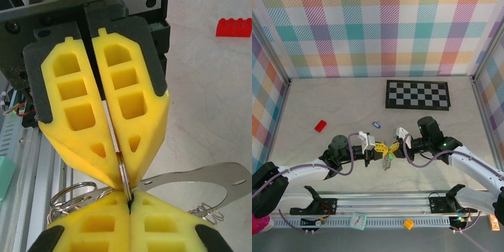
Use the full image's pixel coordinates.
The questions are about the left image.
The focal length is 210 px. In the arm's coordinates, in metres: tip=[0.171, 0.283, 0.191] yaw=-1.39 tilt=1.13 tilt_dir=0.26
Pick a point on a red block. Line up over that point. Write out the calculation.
Red block: pixel (234, 27)
Going straight down, the gripper lands at: (129, 203)
Error right in the picture ≈ 0.189 m
Error up in the picture ≈ 0.373 m
Picture right, in the arm's axes = (cos(yaw), sin(yaw)) = (cos(-1.39), sin(-1.39)) = (0.180, -0.984)
Picture up, in the arm's axes = (-sin(yaw), cos(yaw)) = (0.984, 0.180)
Move = error right × picture right + error up × picture up = 0.189 × (0.180, -0.984) + 0.373 × (0.984, 0.180) = (0.401, -0.119) m
Target = tip + move = (0.171, 0.283) + (0.401, -0.119) = (0.572, 0.164) m
Distance to move = √(0.401² + (-0.119)²) = 0.418 m
Lined up before moving (within 0.02 m)? 0.418 ≥ 0.02, so no
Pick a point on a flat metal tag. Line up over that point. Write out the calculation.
Flat metal tag: pixel (209, 179)
Going straight down, the gripper lands at: (129, 203)
Error right in the picture ≈ 0.075 m
Error up in the picture ≈ 0.080 m
Picture right, in the arm's axes = (cos(yaw), sin(yaw)) = (cos(-1.39), sin(-1.39)) = (0.180, -0.984)
Picture up, in the arm's axes = (-sin(yaw), cos(yaw)) = (0.984, 0.180)
Move = error right × picture right + error up × picture up = 0.075 × (0.180, -0.984) + 0.080 × (0.984, 0.180) = (0.092, -0.059) m
Target = tip + move = (0.171, 0.283) + (0.092, -0.059) = (0.263, 0.224) m
Distance to move = √(0.092² + (-0.059)²) = 0.109 m
Lined up before moving (within 0.02 m)? 0.109 ≥ 0.02, so no
